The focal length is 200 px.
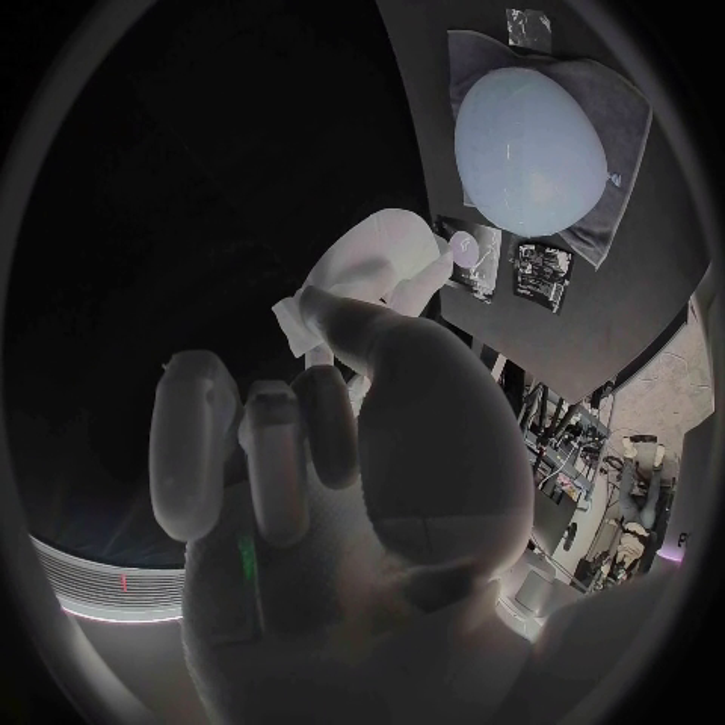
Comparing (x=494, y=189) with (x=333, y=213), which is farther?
(x=333, y=213)

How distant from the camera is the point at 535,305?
1.281 ft

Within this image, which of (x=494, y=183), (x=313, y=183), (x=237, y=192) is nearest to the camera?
(x=494, y=183)

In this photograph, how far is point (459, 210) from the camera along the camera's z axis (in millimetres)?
380

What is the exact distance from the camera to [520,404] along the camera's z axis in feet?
4.94

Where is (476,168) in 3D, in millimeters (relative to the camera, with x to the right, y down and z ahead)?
(132, -171, 162)

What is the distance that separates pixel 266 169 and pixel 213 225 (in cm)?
16.0

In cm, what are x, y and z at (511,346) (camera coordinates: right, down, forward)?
(51.6, -4.1, 56.6)

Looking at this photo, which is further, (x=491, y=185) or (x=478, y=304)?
(x=478, y=304)

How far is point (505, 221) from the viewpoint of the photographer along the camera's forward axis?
7.11 inches

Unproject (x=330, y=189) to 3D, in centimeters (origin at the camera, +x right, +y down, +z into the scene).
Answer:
(-7.8, -40.0, 50.5)

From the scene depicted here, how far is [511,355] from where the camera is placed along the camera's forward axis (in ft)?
1.96

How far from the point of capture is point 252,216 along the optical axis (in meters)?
0.40

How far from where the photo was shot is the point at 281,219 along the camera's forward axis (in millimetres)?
456

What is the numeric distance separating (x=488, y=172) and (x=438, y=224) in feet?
1.05

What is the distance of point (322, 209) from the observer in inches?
20.50

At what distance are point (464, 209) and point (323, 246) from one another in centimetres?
40.4

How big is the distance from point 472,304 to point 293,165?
611 mm

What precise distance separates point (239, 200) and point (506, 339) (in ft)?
2.69

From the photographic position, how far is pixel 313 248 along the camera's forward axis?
1.838 ft

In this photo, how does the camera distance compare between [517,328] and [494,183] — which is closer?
[494,183]

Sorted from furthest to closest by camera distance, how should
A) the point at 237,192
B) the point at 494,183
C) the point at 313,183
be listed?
the point at 313,183 > the point at 237,192 > the point at 494,183

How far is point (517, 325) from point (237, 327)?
0.79m
